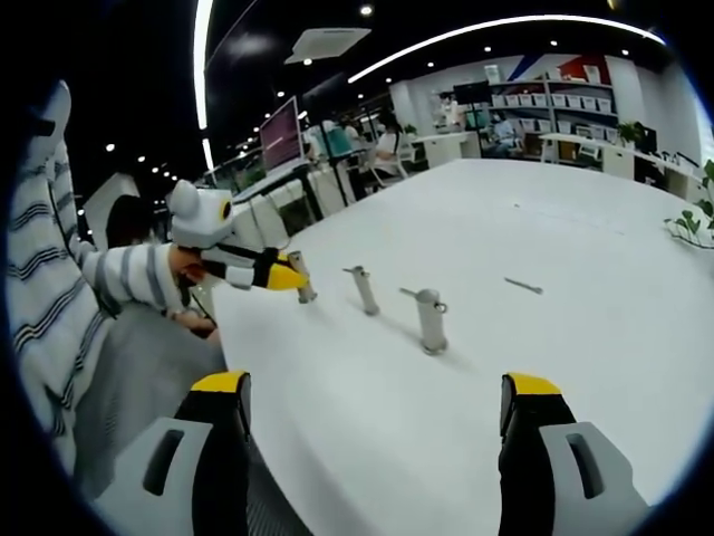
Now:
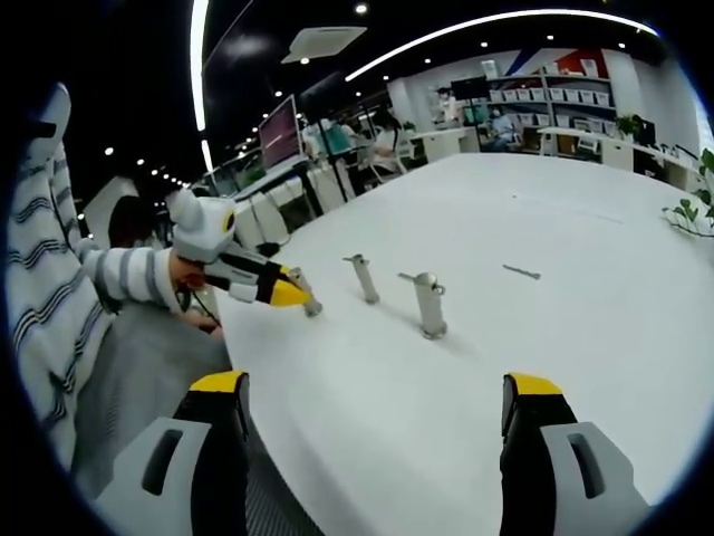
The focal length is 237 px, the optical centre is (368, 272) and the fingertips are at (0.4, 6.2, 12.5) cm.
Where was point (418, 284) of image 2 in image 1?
[420, 301]
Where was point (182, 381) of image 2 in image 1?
[179, 388]
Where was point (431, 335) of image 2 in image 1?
[431, 351]
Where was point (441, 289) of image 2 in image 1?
[443, 307]
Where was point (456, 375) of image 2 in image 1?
[456, 391]
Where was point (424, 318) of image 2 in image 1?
[425, 334]
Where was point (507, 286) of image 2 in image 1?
[508, 299]
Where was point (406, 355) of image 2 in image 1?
[406, 370]
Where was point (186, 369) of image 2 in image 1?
[183, 375]
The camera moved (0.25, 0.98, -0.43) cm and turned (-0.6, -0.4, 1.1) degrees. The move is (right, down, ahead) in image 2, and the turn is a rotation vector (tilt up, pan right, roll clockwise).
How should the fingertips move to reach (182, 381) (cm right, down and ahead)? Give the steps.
Same point in image 1: (179, 388)
Lens distortion: too large to triangulate
Depth by eye ~ 18.8 cm
Right of the camera ~ -21.5 cm
Down from the camera ~ 12.6 cm
From the fingertips = (right, down, depth) - fingertips = (-21.5, 12.6, 18.8) - (0.4, 6.2, 12.5) = (-21.9, 6.4, 6.3) cm
Between the fingers? no
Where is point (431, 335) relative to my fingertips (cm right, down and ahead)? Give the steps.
Same point in image 1: (431, 351)
Lens distortion: too large to triangulate
Depth by eye ~ 21.3 cm
Right of the camera ~ 5.9 cm
Down from the camera ~ 6.0 cm
From the fingertips = (right, down, depth) - fingertips = (5.9, 6.0, 21.3) - (0.4, 6.2, 12.5) = (5.5, -0.2, 8.8) cm
Between the fingers? no
